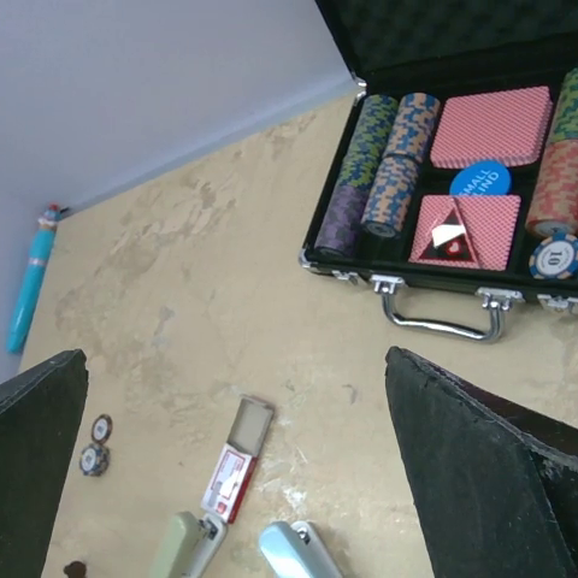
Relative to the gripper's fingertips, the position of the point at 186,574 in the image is lower.
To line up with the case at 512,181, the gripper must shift right.
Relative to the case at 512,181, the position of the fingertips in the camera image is lower.
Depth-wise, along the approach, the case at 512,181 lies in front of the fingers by 29.1 centimetres.
